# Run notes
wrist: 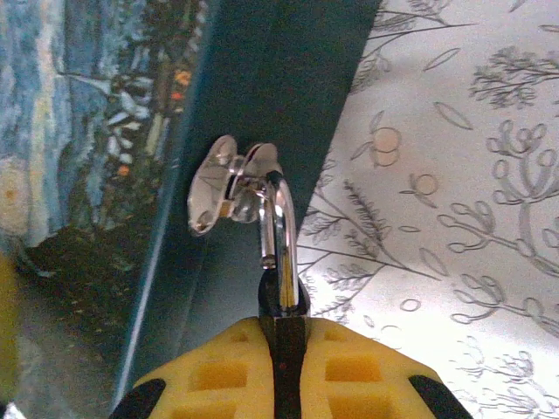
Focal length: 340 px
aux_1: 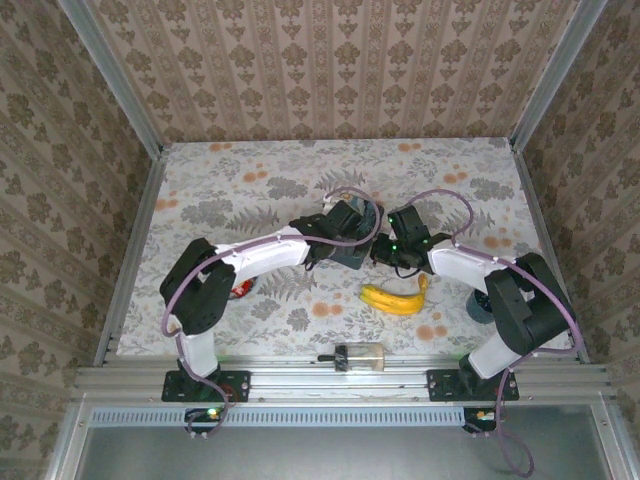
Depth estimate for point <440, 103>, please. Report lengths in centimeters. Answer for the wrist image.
10.9 cm
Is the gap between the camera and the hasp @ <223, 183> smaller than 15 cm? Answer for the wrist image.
Yes
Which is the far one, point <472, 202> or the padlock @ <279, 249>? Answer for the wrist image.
Point <472, 202>
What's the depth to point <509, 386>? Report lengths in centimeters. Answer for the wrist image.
10.4 cm
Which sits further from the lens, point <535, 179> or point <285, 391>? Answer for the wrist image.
Point <535, 179>
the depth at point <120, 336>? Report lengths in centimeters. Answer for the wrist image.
7.5 cm
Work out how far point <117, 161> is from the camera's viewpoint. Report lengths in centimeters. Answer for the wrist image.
7.0 cm
